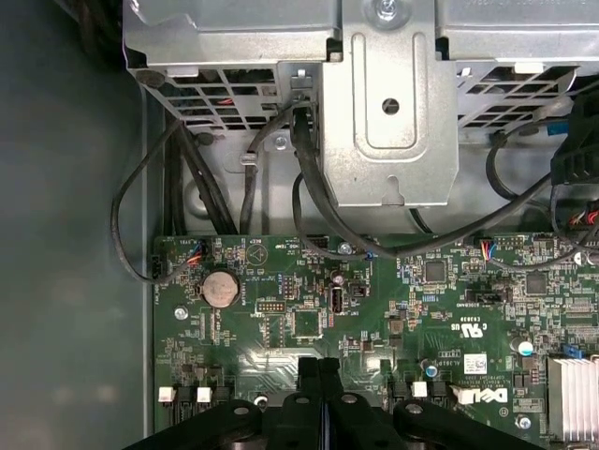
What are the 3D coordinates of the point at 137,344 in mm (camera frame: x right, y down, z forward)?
(-86, 62, 199)

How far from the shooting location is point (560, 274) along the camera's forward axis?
0.694ft

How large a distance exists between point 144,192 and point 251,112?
7.5 centimetres

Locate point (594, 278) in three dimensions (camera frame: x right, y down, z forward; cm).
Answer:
(17.1, 2.9, 21.1)

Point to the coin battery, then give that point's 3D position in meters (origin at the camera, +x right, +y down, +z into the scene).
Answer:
(223, 290), at (-0.041, 0.034, 0.207)

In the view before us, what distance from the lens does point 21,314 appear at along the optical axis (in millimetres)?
115

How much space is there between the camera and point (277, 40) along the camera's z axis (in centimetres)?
13.5

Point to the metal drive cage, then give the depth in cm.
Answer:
(389,93), 13.2 cm

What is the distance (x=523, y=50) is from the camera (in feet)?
0.445

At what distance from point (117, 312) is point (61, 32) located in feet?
0.394

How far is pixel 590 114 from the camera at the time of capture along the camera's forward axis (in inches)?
6.22

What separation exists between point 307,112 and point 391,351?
14.0 centimetres

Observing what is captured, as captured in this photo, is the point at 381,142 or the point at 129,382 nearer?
the point at 381,142

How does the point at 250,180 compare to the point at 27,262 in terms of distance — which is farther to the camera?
the point at 250,180

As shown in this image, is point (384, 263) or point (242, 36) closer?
point (242, 36)

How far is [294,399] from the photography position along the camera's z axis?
4.37 inches

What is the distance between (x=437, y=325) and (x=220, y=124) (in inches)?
6.62

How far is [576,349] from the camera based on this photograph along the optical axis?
0.203m

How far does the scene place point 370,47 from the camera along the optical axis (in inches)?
5.23
